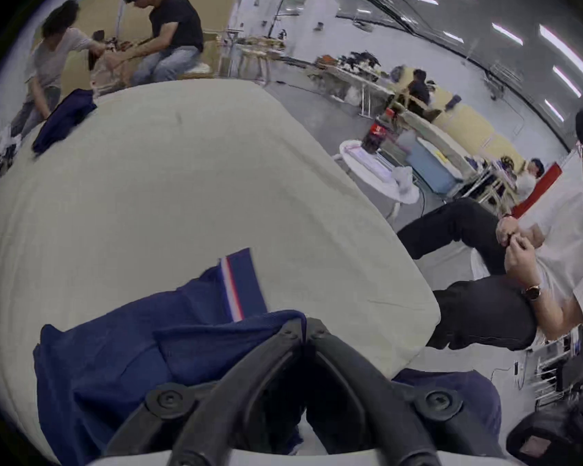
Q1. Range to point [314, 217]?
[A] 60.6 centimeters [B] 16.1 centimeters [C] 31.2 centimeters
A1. [C]

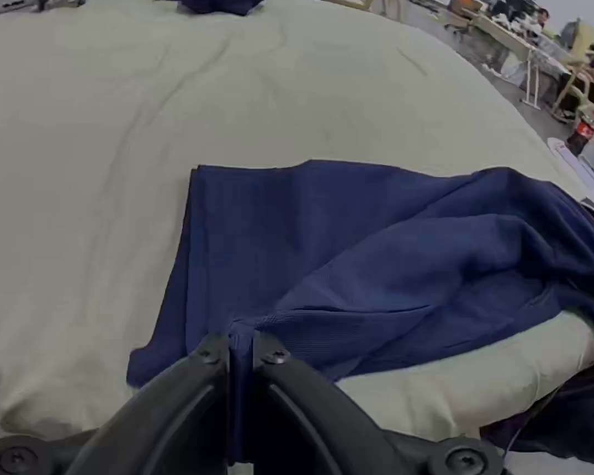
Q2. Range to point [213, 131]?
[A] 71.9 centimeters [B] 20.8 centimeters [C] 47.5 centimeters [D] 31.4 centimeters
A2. [D]

